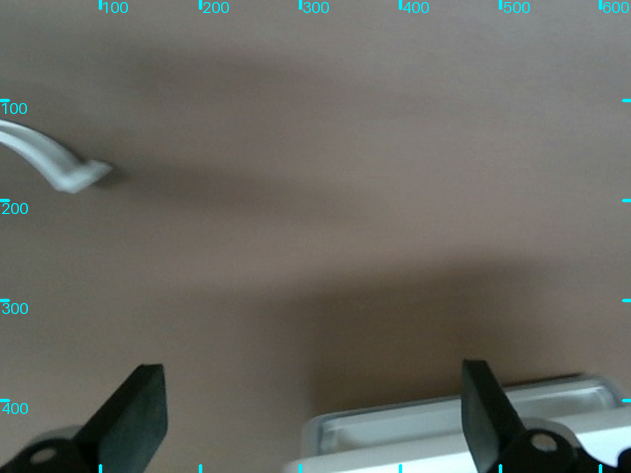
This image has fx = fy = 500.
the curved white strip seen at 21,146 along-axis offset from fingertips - 193 millimetres
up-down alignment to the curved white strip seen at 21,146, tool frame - up 71 millimetres
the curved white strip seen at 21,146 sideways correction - left 220 millimetres
